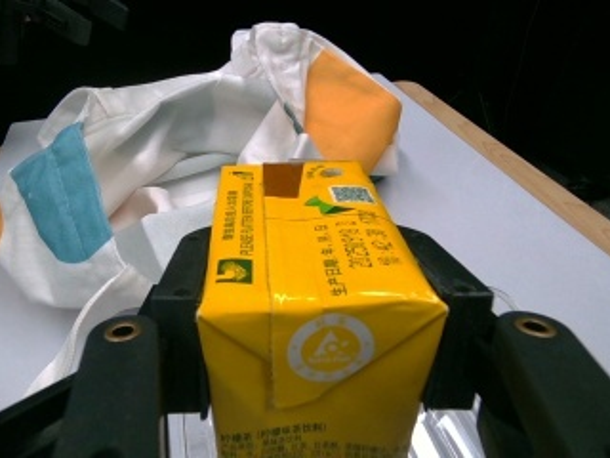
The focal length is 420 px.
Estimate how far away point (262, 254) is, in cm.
8.0
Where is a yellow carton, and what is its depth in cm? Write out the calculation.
Position in the image: (321, 315)
Edge pixels: (199, 310), (447, 310)
Apparent size = 447 - 199 = 248 px
True size: about 4.2 cm
Depth = focal length * true size / apparent size = 420 * 4.2 / 248 = 7.1 cm
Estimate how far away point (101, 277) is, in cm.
22.9
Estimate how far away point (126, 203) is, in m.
0.344
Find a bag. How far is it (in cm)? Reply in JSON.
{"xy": [94, 210], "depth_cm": 23.3}
